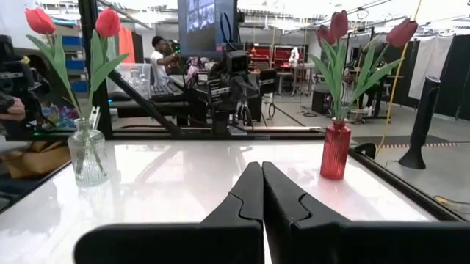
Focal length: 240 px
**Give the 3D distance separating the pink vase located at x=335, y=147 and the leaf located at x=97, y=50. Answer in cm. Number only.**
50.4

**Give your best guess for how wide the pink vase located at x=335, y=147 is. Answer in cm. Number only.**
5.0

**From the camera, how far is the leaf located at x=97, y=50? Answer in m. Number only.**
0.427

